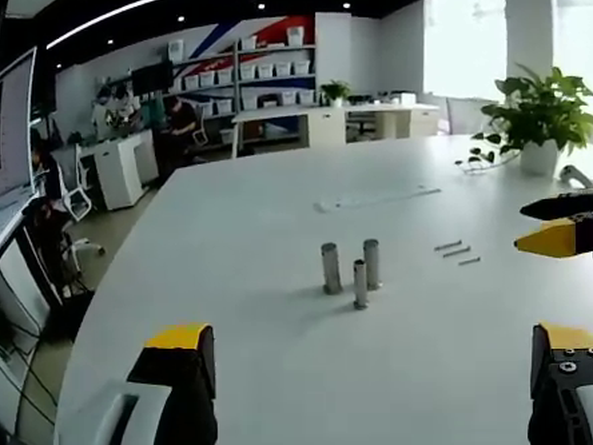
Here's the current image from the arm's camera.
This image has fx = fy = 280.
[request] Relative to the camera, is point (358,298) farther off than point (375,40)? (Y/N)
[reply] N
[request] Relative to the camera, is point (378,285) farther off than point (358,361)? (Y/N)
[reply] Y
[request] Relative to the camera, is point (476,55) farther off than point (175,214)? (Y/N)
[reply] Y
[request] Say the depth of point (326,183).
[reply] Depth: 721 mm.
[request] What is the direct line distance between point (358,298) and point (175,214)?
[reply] Just about 507 mm.
